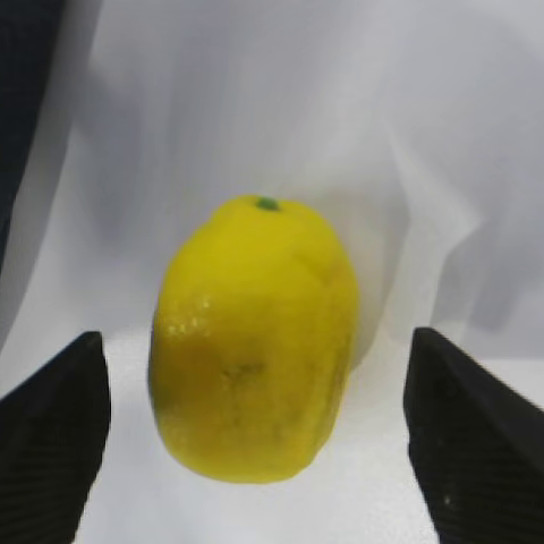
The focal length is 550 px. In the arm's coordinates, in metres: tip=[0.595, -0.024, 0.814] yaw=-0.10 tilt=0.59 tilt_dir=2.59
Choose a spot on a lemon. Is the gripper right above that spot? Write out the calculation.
Lemon: pixel (255, 339)
Where the gripper would land: (253, 368)
Error right in the picture ~ 0.006 m
Error up in the picture ~ 0.011 m
Picture right, in the arm's axes = (cos(yaw), sin(yaw)) = (cos(-0.10), sin(-0.10)) = (0.995, -0.100)
Picture up, in the arm's axes = (-sin(yaw), cos(yaw)) = (0.100, 0.995)
Move = error right * picture right + error up * picture up = 0.006 * (0.995, -0.100) + 0.011 * (0.100, 0.995) = (0.007, 0.010) m
New position = tip + move = (0.595, -0.024) + (0.007, 0.010) = (0.602, -0.014) m
Length of the move = sqrt(0.007**2 + 0.010**2) = 0.012 m
Lined up (within 0.02 m)? 0.012 < 0.02, so yes
